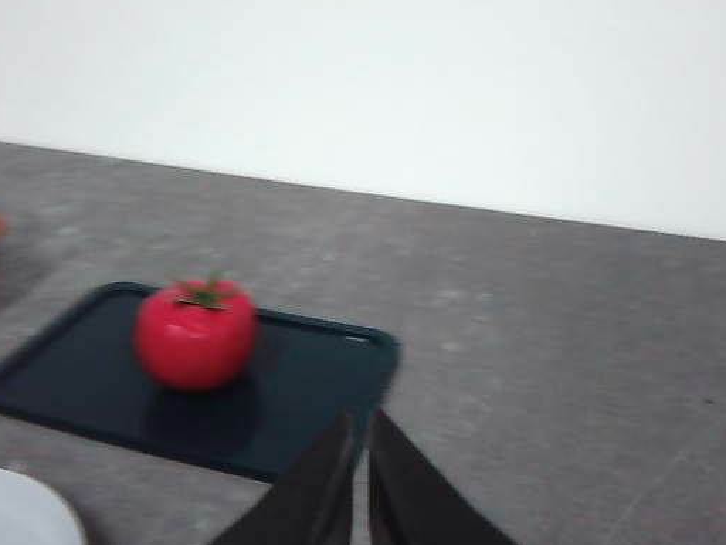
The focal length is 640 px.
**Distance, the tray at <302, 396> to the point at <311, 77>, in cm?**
About 41.6 cm, straight-line.

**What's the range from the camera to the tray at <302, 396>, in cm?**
43.9 cm from the camera.

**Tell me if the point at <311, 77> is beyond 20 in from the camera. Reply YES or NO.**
YES.

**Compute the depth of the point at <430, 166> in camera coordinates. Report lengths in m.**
The camera is 0.733 m from the point at <430, 166>.

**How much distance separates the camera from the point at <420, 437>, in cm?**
Depth: 41.4 cm.

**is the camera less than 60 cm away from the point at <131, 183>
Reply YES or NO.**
NO.

